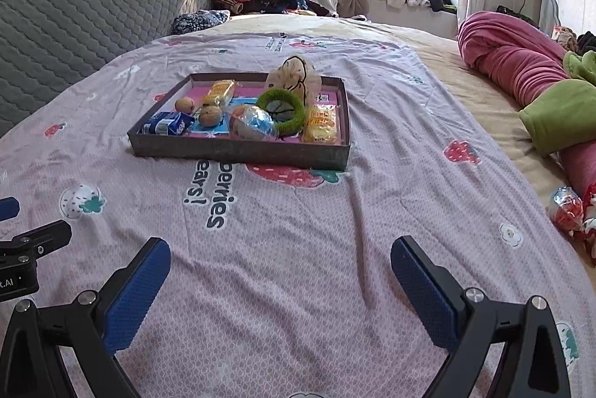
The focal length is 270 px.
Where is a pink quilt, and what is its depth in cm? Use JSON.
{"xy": [281, 308], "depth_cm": 16.8}
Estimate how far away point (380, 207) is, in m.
0.254
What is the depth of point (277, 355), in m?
0.140
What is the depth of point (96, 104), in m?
0.471
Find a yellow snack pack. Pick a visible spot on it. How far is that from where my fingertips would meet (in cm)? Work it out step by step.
Where the fingertips would meet: pixel (284, 235), depth ≈ 12.9 cm
Yellow snack pack: pixel (320, 129), depth ≈ 33.0 cm
Forward = object depth - fingertip depth = 33.0 - 12.9 = 20.1 cm
Right of the fingertips ≈ 4.6 cm
Down from the fingertips ≈ -7.7 cm
Distance = √(forward² + right² + down²) = √(20.1² + 4.6² + (-7.7)²) = 22.0 cm
